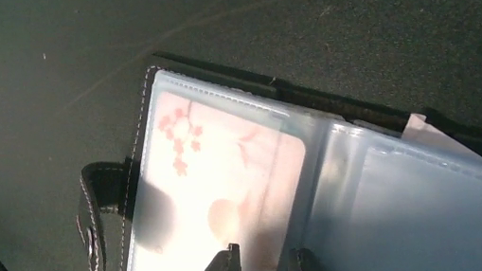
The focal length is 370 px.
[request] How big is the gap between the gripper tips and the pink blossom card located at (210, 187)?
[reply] 1.0 in in a straight line.
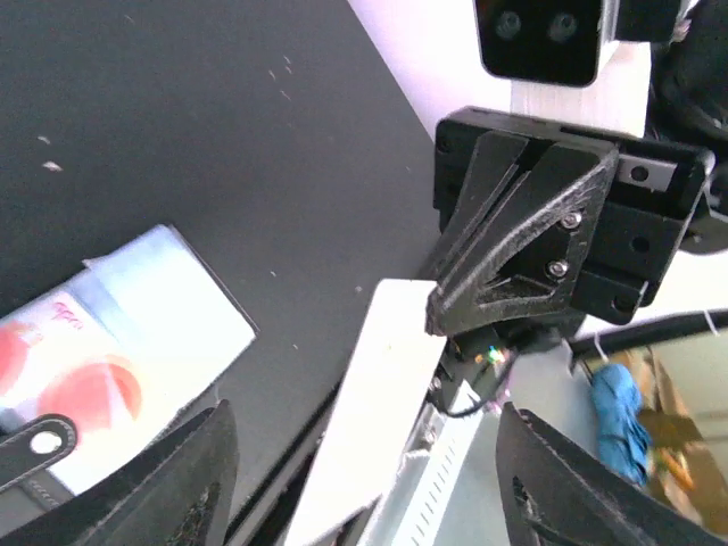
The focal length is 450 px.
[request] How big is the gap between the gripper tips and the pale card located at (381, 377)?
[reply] 1.2 in in a straight line.
